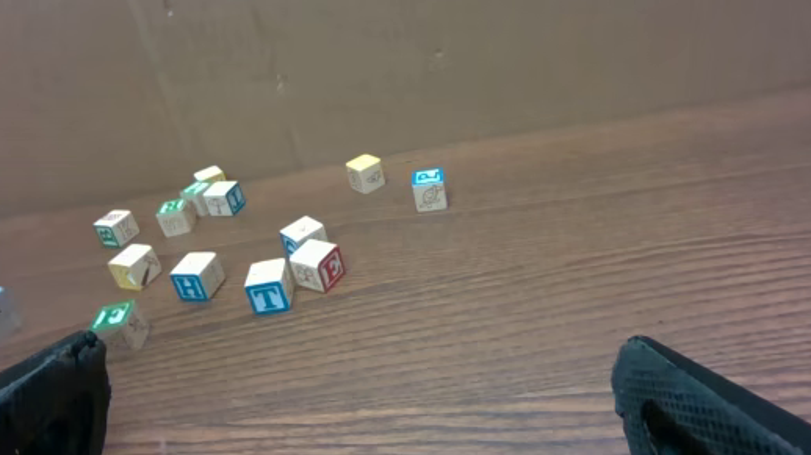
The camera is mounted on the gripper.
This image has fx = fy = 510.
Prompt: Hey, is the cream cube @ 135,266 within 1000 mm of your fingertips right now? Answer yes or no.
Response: yes

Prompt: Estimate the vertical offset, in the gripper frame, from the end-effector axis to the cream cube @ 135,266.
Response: 198 mm down

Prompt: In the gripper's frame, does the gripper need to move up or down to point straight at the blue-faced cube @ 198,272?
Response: down

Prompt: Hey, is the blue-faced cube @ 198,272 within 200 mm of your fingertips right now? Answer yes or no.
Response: no

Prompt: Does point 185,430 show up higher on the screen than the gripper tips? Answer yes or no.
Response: no

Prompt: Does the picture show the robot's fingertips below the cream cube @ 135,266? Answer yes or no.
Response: yes

